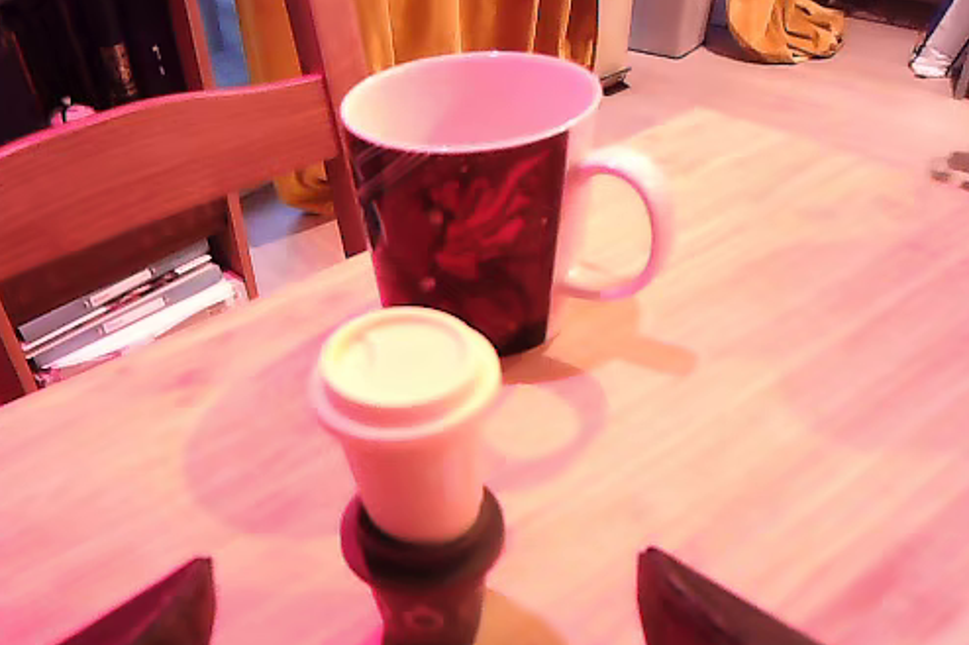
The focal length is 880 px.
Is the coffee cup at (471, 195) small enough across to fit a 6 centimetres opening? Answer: No
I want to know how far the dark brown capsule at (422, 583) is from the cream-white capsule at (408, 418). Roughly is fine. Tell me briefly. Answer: Around 4 centimetres, point to point.
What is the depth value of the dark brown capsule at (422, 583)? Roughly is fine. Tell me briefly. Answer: Approximately 18 centimetres.
